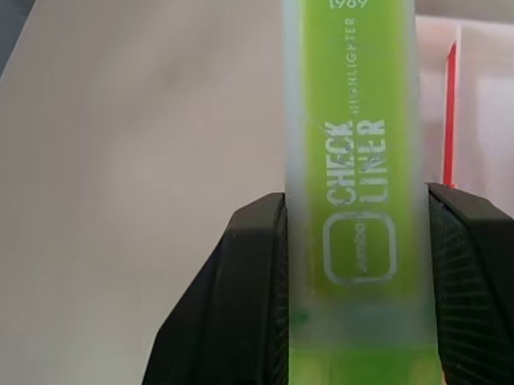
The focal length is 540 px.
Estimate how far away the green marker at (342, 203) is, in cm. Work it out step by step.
Real span ≈ 2.3 cm
Opposite edges: (288, 204), (426, 203)
Span in the image = √((426 - 288)² + (204 - 203)²) = 138 px
Distance = focal length · real span / span in the image = 540 · 2.3 / 138 = 9.0 cm
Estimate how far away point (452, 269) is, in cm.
7.9
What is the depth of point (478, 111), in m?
0.167
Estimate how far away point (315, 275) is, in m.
0.087
